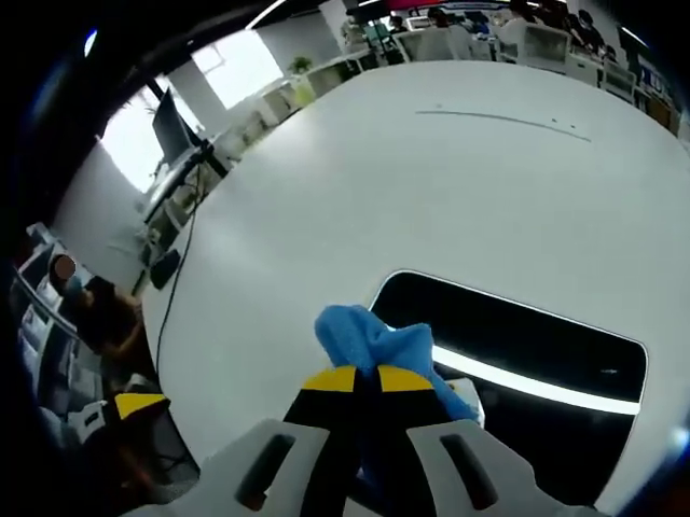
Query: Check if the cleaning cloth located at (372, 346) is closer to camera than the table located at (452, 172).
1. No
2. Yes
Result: 2. Yes
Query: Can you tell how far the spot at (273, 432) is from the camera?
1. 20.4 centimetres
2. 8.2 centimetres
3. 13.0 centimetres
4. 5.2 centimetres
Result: 4. 5.2 centimetres
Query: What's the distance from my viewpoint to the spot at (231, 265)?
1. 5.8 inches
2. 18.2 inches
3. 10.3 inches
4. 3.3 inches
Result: 3. 10.3 inches
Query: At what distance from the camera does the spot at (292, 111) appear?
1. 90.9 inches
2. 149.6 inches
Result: 2. 149.6 inches
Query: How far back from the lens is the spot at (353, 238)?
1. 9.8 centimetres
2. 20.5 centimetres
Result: 2. 20.5 centimetres
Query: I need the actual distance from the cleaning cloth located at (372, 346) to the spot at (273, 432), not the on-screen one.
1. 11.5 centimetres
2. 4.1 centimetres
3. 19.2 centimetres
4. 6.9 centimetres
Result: 4. 6.9 centimetres
